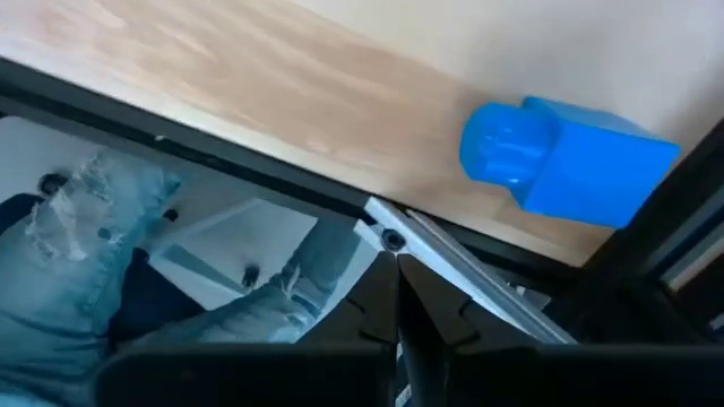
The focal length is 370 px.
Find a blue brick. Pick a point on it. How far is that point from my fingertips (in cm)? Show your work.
Where the fingertips would meet: pixel (398, 267), depth ≈ 10.9 cm
Blue brick: pixel (566, 158), depth ≈ 11.7 cm
Forward = object depth − fingertip depth = 11.7 − 10.9 = 0.8 cm
Right of the fingertips ≈ 5.4 cm
Down from the fingertips ≈ -3.3 cm
Total distance = √(forward² + right² + down²) = √(0.8² + 5.4² + (-3.3)²) = 6.4 cm
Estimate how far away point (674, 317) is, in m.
0.15
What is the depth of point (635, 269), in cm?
15.8
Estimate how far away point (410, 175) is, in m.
0.15
